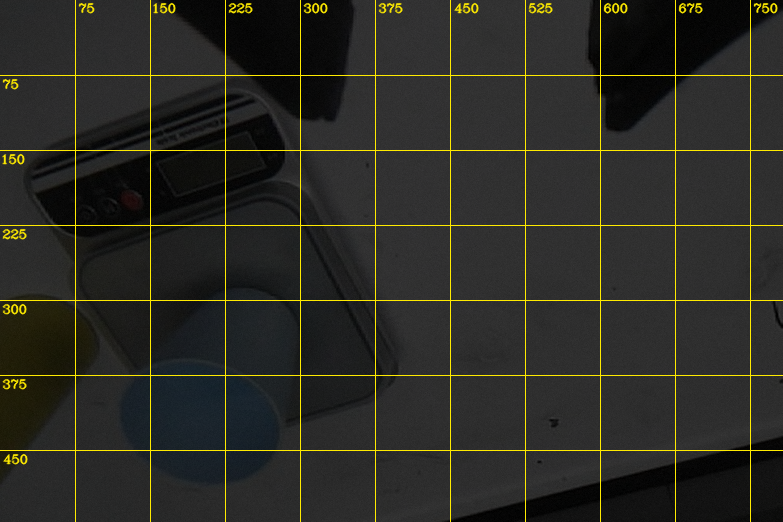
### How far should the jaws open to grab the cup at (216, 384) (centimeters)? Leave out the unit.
7.0

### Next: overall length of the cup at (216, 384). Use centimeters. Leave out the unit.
10.0

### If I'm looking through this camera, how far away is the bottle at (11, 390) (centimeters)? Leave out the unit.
41.1

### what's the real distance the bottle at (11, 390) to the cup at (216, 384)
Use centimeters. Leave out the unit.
11.4

